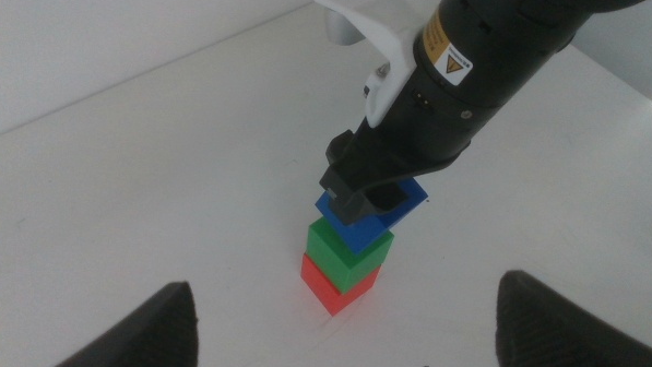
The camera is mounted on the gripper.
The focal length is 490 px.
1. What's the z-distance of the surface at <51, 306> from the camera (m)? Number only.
0.467
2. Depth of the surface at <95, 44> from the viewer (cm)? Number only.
54.2
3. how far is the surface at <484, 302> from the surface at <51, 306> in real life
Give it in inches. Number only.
16.2
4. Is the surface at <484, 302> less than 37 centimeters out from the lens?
No
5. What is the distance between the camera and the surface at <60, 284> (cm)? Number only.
48.0
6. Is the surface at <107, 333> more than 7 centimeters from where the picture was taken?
Yes
